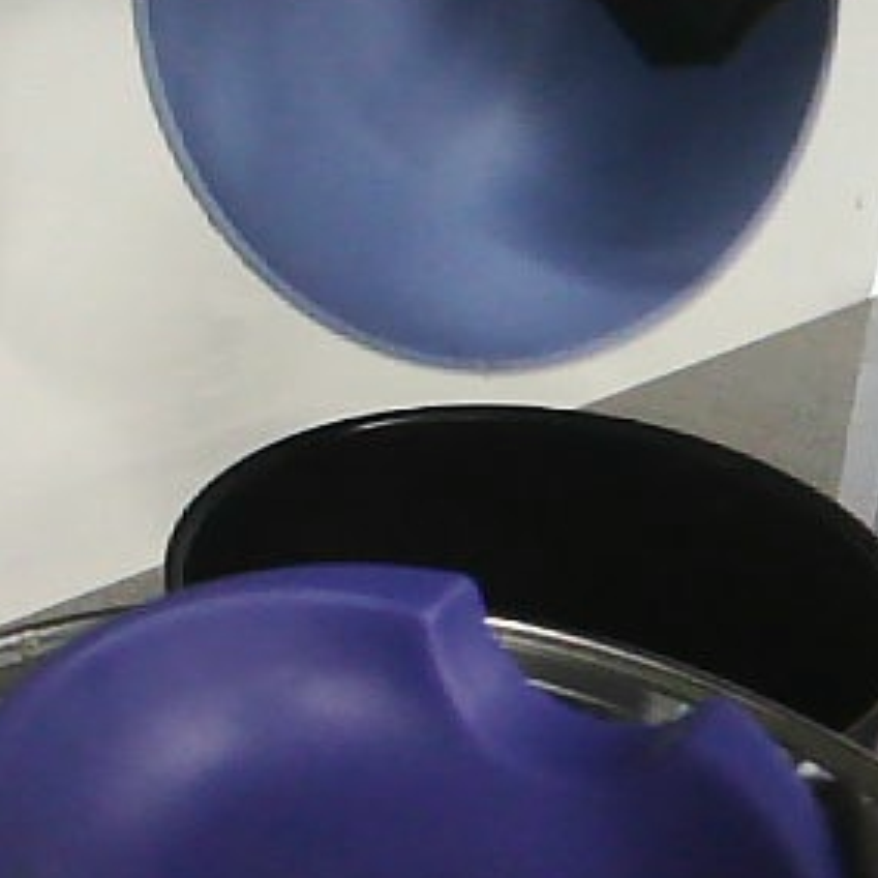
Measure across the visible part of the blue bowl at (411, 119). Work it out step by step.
Actual span ≈ 14.2 cm
Edge pixels: (144, 60), (823, 60)
Apparent span = 823 - 144 = 679 px
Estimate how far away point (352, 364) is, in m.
0.653
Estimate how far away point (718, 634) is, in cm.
42.9
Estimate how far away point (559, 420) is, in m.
0.444
